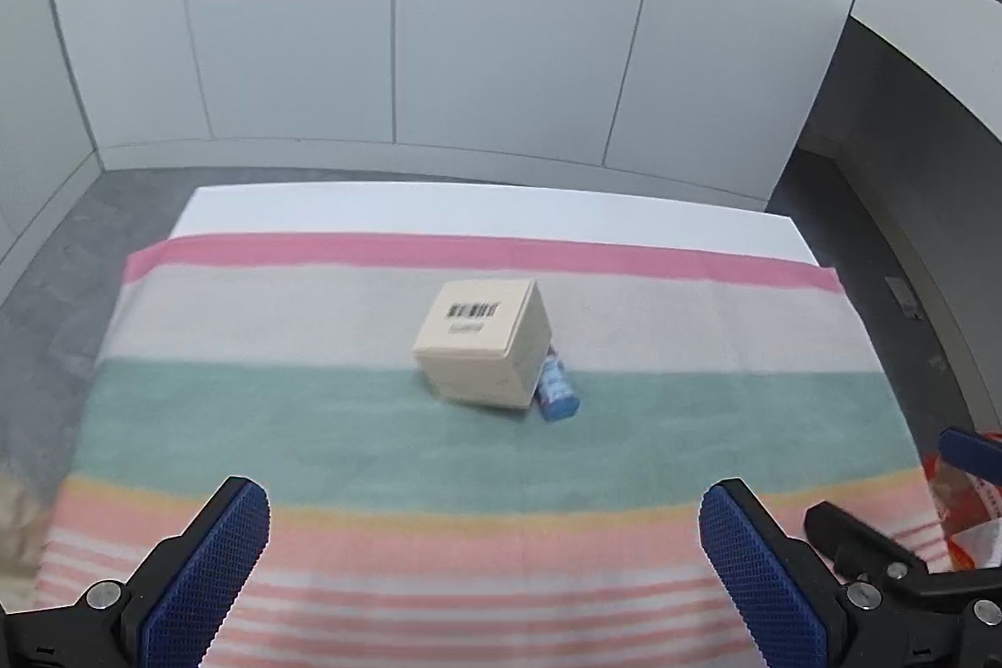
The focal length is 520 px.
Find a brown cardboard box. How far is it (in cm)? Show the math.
Position in the image: (484, 338)
Edge pixels: (420, 331), (547, 347)
Size in pixels = √((547 - 420)² + (347 - 331)²) = 128 px
Physical size ≈ 6.4 cm
Distance from the camera = focal length × physical size / size in pixels = 520 × 6.4 / 128 = 26.0 cm
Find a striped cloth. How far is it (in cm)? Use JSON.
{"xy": [484, 643], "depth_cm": 20.1}
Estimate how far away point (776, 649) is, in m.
0.069
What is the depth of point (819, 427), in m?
0.284
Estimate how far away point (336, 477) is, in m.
0.245
